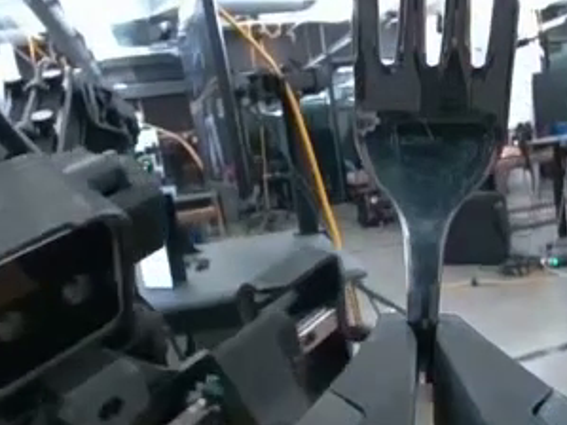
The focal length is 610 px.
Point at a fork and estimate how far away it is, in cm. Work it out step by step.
Location: (433, 107)
Edge pixels: (357, 122), (507, 122)
Span in the image = 507 - 357 = 150 px
Real span ≈ 2.4 cm
Depth = focal length · real span / span in the image = 610 · 2.4 / 150 = 9.8 cm
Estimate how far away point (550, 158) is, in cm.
503.0
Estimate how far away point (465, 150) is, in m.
0.098
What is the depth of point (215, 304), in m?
0.982
